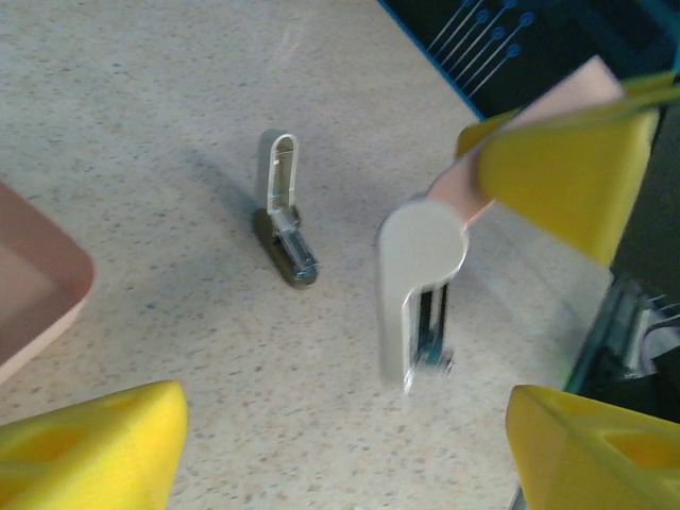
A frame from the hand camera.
With respect to the gripper tips, the lateral displacement of the pink tray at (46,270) is 16.0 centimeters left.
With respect to the gripper tips, the lateral displacement of the stapler at (277,220) is 4.9 centimeters left.
The photo places the stapler at (277,220) at a depth of 29.4 centimeters.
The distance from the camera to the pink tray comes out to 21.8 centimeters.
